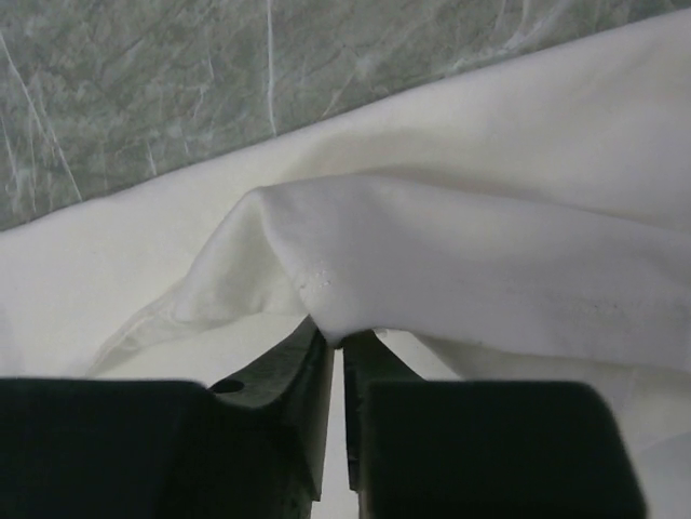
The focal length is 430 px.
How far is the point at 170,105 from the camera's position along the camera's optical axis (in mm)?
198

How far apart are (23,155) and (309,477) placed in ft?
0.917

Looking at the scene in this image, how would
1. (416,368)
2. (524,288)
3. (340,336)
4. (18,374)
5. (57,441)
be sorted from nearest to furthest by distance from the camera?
(57,441) < (340,336) < (524,288) < (416,368) < (18,374)

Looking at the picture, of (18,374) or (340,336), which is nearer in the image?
(340,336)

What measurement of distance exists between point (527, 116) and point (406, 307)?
0.073m

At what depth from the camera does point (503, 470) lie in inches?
1.16

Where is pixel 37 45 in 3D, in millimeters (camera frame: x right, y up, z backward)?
(-172, 115, -228)

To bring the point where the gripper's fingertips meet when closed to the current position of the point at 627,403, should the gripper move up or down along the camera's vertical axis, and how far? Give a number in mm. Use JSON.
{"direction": "down", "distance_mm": 29}

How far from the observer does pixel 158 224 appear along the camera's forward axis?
20.7 centimetres

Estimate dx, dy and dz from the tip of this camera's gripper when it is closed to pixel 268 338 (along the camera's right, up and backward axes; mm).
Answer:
(-35, -20, -51)

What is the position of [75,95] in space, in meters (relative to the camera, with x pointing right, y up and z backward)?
(-0.149, 0.086, -0.224)

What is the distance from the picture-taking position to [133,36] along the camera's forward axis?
0.653 ft

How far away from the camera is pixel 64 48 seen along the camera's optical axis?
0.220m

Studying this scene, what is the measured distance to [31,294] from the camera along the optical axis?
0.270 m

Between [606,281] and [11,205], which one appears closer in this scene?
[606,281]

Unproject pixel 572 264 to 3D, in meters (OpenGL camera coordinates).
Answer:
(0.069, -0.002, -0.133)

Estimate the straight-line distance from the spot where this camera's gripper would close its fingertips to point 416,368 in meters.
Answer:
0.042

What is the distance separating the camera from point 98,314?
9.69 inches

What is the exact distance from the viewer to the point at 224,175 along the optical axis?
18.4cm

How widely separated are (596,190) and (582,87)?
0.032m

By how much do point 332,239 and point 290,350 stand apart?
0.050m

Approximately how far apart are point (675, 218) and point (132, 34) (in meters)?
0.234

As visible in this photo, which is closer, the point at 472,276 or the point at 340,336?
the point at 340,336

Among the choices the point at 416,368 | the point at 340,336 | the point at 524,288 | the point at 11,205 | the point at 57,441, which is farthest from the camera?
the point at 11,205

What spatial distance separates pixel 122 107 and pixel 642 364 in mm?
247

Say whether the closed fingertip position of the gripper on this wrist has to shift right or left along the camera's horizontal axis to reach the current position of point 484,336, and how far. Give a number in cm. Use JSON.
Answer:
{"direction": "right", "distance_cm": 4.9}

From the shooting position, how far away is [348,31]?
0.155m
